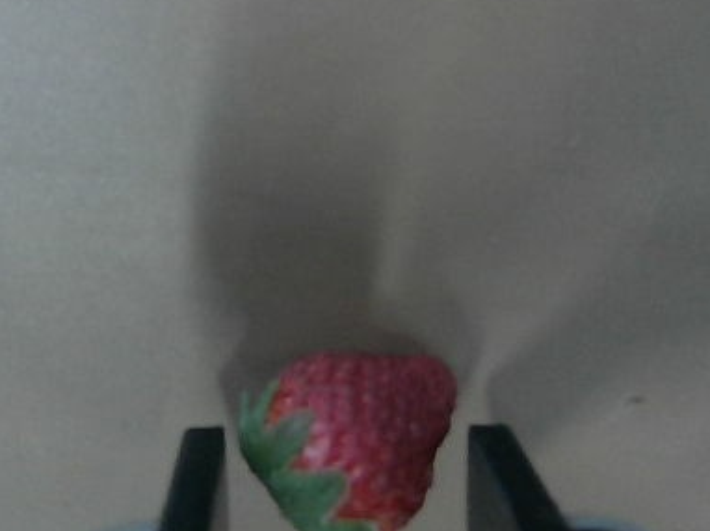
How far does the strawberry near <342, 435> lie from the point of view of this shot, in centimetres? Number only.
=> 12.9
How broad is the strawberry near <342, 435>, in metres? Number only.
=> 0.036
